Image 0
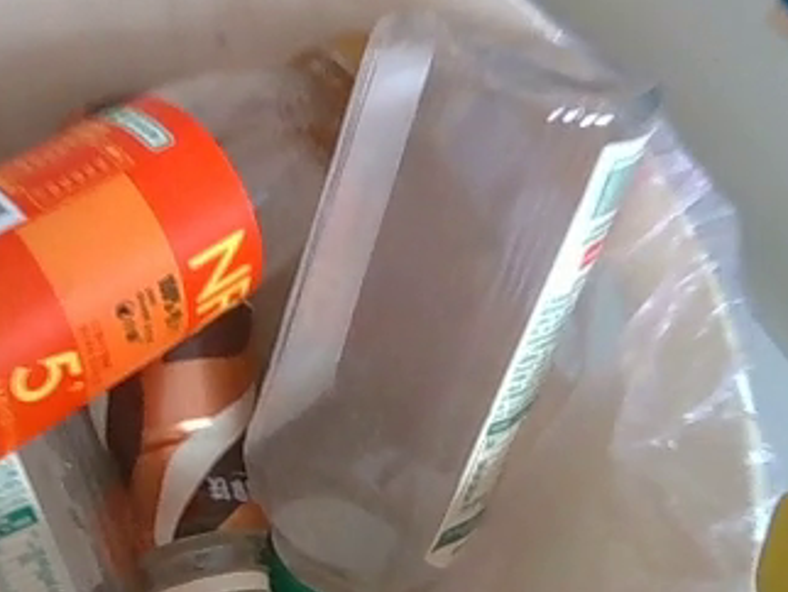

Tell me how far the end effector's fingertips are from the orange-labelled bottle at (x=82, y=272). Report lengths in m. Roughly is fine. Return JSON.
{"result_m": 0.12}
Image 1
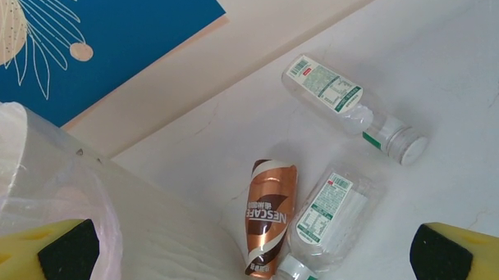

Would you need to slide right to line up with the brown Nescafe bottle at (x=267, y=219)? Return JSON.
{"result": true}
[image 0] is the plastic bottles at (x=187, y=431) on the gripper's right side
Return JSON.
{"result": false}
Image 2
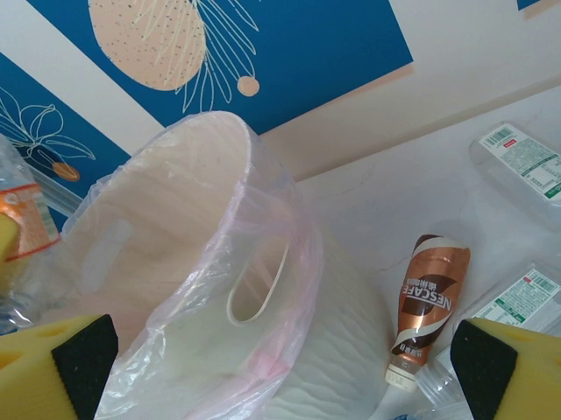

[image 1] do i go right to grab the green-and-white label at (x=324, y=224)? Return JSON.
{"result": true}
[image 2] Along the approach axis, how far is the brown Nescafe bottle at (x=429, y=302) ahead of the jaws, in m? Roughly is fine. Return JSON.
{"result_m": 0.20}
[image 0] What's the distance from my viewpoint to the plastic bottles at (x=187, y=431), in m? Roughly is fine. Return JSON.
{"result_m": 0.26}
